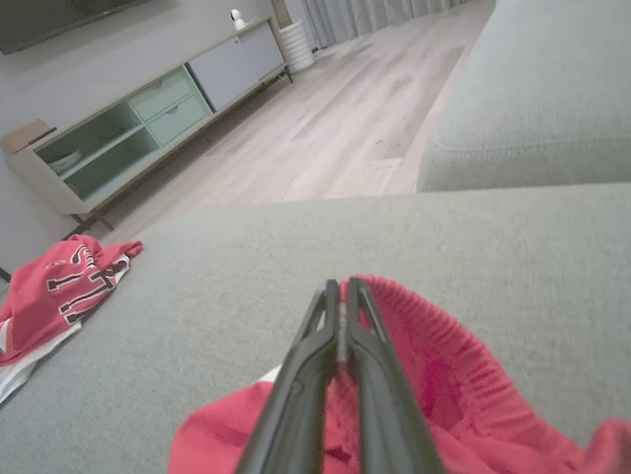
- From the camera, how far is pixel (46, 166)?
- 1.56 metres
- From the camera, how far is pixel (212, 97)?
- 2.22 metres
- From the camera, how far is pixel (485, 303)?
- 0.17 metres
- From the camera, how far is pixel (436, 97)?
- 1.43 metres
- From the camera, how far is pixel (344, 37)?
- 3.49 metres
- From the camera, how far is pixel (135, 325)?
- 0.30 metres
